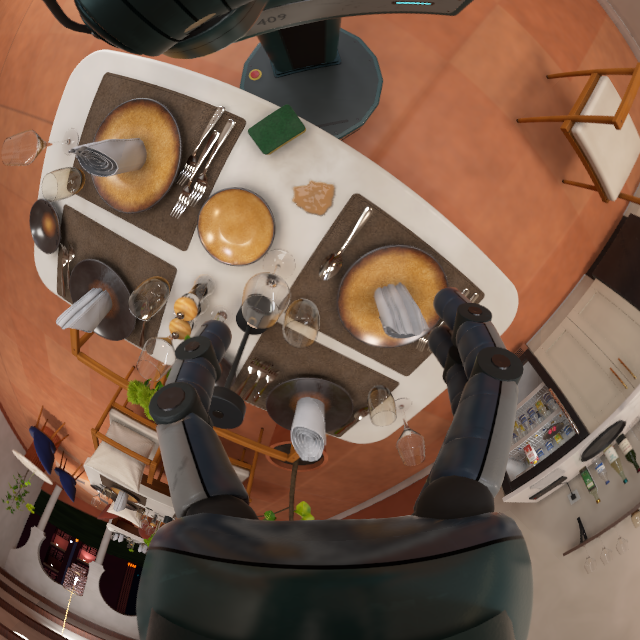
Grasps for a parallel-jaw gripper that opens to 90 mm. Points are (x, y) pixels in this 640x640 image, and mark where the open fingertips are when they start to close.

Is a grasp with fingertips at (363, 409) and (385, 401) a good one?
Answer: No

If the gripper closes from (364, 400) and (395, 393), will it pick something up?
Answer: No

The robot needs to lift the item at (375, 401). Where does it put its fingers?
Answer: [[366, 407], [396, 401]]

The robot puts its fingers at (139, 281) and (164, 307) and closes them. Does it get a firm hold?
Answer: Yes

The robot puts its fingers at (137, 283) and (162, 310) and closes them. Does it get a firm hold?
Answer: Yes

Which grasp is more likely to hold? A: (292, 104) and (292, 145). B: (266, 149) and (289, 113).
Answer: A

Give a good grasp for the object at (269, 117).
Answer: [[266, 114], [289, 147]]

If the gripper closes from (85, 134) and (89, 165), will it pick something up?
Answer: Yes

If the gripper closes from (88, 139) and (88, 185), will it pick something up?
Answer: Yes

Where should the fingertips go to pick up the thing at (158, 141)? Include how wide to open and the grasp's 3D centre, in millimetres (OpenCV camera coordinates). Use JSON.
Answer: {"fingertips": [[81, 181], [92, 138]], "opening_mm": 85, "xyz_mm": [-420, -287, 323]}

